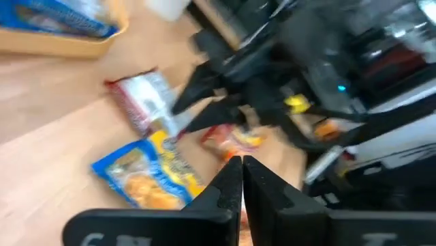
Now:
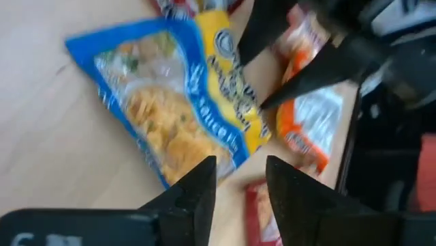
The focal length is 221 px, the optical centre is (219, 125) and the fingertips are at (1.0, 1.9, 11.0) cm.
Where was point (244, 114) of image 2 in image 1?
[184, 177]
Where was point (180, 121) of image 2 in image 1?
[151, 188]
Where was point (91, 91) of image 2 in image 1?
[104, 187]
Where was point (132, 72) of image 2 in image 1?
[124, 171]
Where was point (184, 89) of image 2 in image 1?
[150, 172]
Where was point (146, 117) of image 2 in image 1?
[134, 191]
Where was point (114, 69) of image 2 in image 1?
[115, 172]
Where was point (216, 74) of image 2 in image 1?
[166, 161]
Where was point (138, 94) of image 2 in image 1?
[129, 181]
